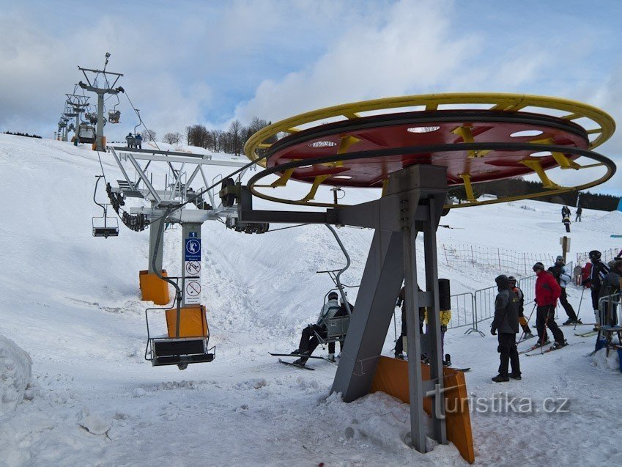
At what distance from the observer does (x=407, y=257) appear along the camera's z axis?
17.4ft

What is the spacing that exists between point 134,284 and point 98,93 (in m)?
9.55

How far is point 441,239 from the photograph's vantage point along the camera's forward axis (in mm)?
28620

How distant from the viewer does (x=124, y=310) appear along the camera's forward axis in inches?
654

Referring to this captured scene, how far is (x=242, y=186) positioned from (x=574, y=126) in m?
3.72

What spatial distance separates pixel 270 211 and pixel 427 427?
318 centimetres

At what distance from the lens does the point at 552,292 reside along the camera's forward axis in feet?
31.6

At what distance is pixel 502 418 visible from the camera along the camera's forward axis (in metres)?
5.98

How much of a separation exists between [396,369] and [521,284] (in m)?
15.8

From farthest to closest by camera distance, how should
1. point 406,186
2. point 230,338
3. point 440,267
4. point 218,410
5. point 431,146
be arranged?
point 440,267, point 230,338, point 218,410, point 406,186, point 431,146

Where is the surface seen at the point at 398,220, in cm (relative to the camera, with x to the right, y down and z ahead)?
(95, -14, 545)

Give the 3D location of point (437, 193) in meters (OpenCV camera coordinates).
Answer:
(1.37, -0.43, 5.42)

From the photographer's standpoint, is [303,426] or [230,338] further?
[230,338]

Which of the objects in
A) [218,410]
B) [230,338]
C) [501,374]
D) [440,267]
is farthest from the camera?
[440,267]

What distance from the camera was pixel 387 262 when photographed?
233 inches

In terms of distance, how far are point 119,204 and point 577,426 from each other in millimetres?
14632

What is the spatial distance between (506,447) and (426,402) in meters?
0.92

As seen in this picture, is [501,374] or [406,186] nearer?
[406,186]

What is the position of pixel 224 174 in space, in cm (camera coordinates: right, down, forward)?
(-864, -593, 4991)

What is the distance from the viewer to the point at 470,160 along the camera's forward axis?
17.2ft

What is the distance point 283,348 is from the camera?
12055 mm

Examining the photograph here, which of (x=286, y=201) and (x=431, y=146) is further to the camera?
(x=286, y=201)

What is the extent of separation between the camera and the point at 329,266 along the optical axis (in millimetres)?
20843
